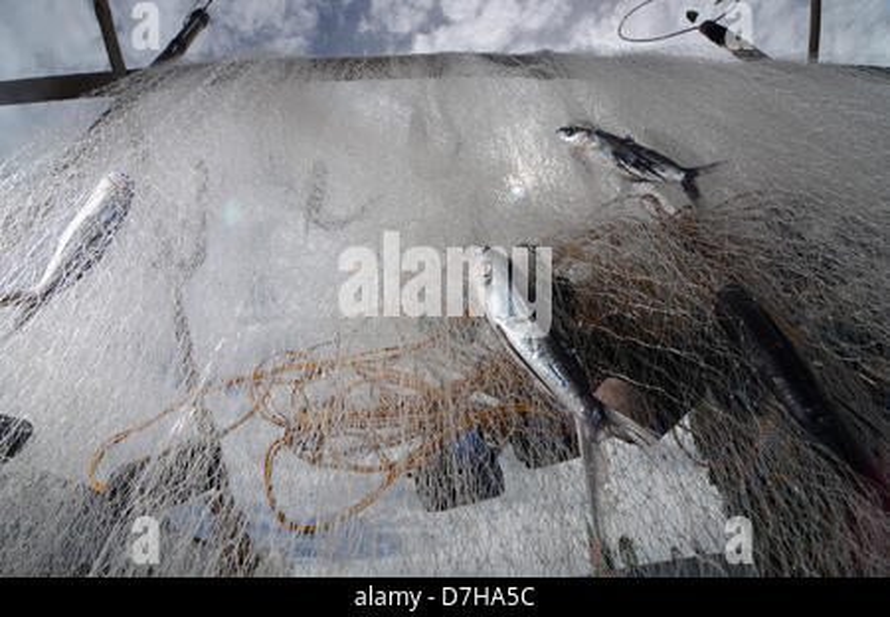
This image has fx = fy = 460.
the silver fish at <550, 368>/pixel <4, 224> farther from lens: pixel <4, 224>
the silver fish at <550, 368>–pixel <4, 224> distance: 0.499m
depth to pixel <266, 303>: 0.433m
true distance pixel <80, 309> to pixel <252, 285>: 0.136m
